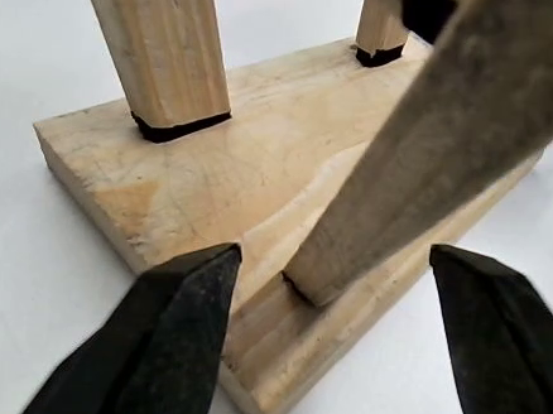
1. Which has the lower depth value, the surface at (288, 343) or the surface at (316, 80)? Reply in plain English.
The surface at (288, 343), I think.
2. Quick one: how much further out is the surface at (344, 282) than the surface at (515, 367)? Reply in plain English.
Roughly 5.1 centimetres.
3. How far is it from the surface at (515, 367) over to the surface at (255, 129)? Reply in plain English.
That's roughly 13.9 centimetres.
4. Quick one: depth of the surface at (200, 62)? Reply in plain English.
I'd estimate 15.5 centimetres.
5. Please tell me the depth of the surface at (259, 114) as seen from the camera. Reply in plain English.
I'd say 17.9 centimetres.
